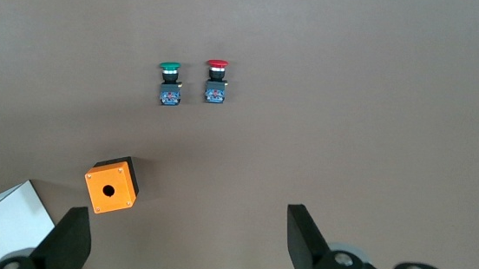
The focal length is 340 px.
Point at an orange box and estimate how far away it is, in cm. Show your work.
Pixel: (111, 182)
Edge pixels: (89, 190), (135, 180)
Span in the image = √((135 − 89)² + (190 − 180)²) = 47 px
Real span ≈ 8.5 cm
Depth = focal length × real span / span in the image = 340 × 8.5 / 47 = 61.5 cm
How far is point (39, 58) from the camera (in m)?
0.64
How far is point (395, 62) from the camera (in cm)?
64.6
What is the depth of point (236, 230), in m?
0.69
